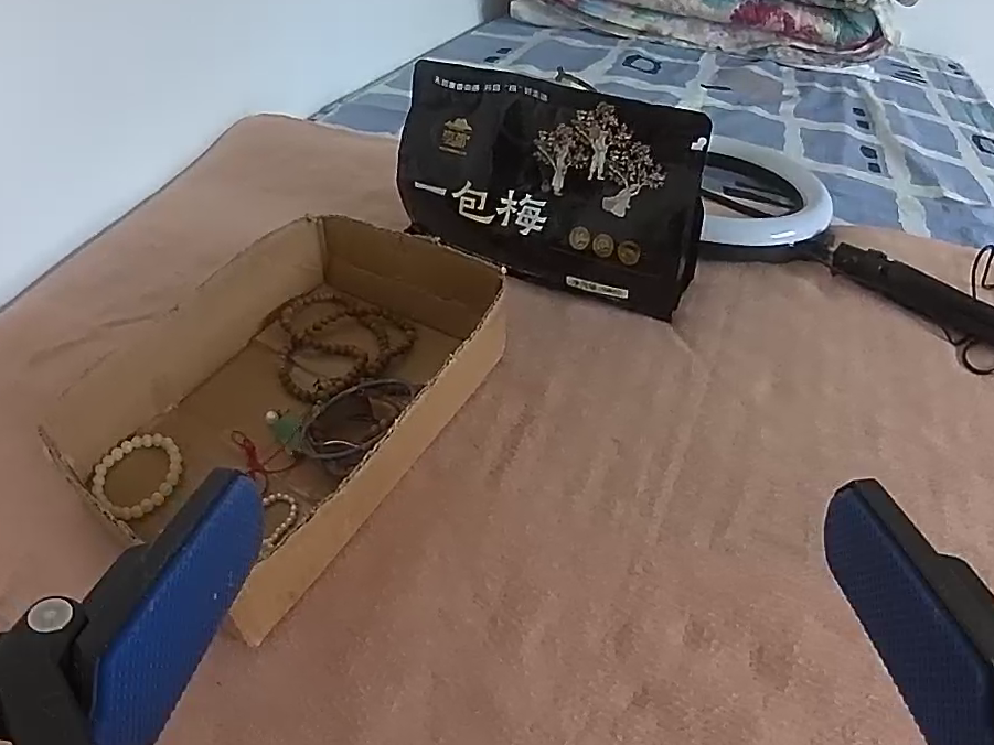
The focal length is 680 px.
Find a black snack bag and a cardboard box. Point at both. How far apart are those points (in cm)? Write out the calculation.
Black snack bag: at (547, 180), depth ~ 49.5 cm
Cardboard box: at (204, 378), depth ~ 40.9 cm
Offset across the image ~ 26.6 cm
Depth offset = 49.5 - 40.9 = 8.6 cm
Distance = sqrt(offset across the image**2 + depth offset**2) = sqrt(26.6**2 + 8.6**2) = 28.0 cm
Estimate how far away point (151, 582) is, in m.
0.074
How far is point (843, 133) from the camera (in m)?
0.868
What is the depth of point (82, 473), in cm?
32.3
